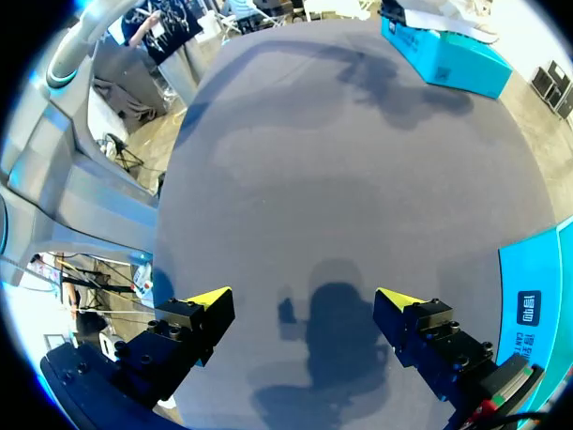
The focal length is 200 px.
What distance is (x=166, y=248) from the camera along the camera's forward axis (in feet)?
1.081

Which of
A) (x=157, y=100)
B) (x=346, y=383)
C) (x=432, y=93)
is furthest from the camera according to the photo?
(x=157, y=100)

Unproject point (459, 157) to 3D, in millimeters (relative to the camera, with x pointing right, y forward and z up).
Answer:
(311, 243, 109)

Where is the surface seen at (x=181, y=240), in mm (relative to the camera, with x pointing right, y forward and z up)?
(-194, 325, -46)

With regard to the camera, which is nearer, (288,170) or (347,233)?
(347,233)

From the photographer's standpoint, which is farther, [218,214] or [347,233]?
[218,214]

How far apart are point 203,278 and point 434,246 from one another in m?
0.360

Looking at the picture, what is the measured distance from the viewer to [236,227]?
11.93 inches

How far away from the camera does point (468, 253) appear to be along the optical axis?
0.654 ft

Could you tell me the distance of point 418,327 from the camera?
0.191ft

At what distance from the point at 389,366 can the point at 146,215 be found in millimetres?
804

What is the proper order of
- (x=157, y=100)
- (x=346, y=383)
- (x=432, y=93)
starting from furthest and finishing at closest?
(x=157, y=100)
(x=432, y=93)
(x=346, y=383)

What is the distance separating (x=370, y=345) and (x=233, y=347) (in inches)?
7.92

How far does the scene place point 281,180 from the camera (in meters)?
0.309

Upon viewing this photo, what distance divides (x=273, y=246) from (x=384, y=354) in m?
0.225

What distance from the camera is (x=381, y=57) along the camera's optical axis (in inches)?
14.44

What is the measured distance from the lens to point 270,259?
275mm

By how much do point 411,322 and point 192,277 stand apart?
0.323m

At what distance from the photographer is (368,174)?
0.911ft

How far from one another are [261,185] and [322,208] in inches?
4.19

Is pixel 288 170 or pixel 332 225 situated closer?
pixel 332 225

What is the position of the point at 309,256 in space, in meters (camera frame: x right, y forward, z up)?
(0.031, 0.263, -0.057)

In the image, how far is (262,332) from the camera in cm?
24.5
